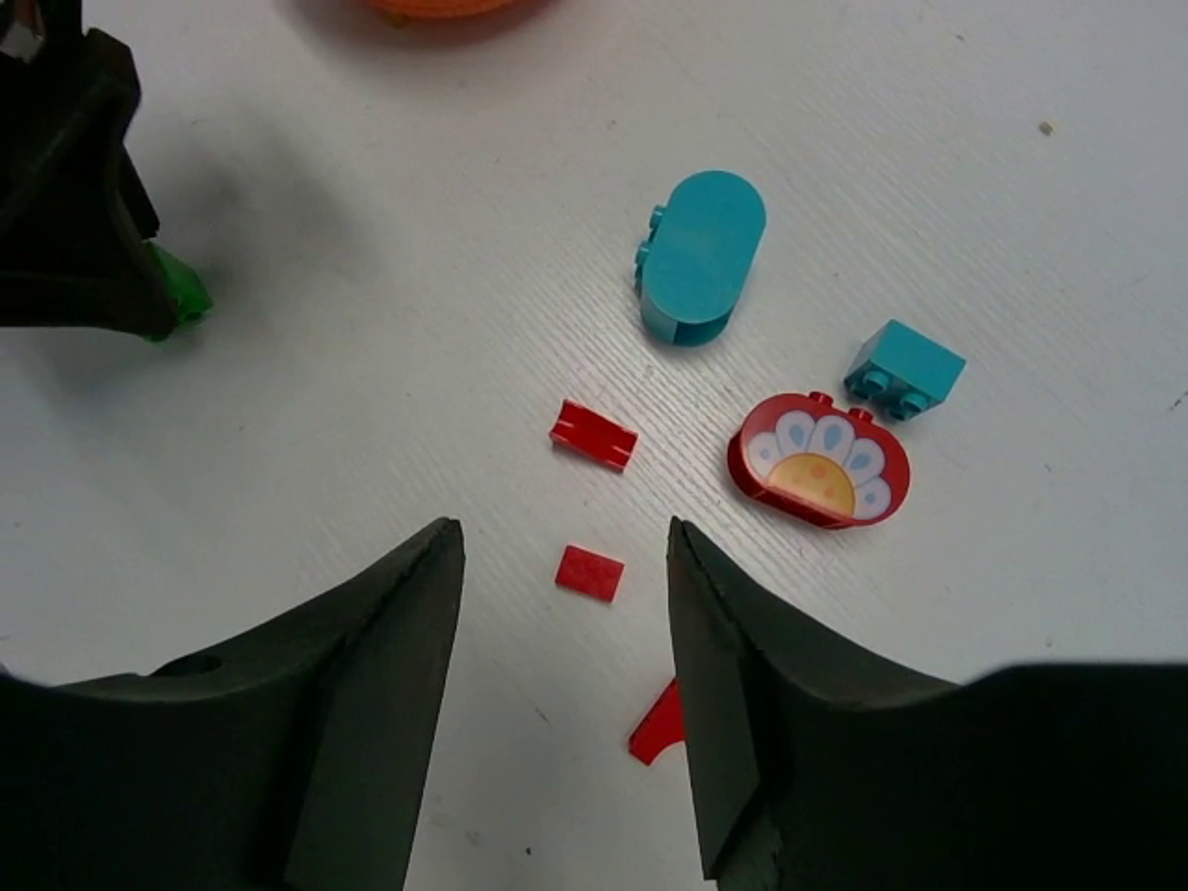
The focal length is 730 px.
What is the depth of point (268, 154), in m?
0.323
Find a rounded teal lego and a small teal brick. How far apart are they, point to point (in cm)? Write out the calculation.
Rounded teal lego: at (695, 258), depth ≈ 27.6 cm
Small teal brick: at (904, 372), depth ≈ 26.7 cm
Difference across the image ≈ 8.8 cm
Depth difference = 27.6 - 26.7 = 0.9 cm
Straight-line distance = √(difference across the image² + depth difference²) = √(8.8² + 0.9²) = 8.8 cm
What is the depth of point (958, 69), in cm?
31.7
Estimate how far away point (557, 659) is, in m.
0.286
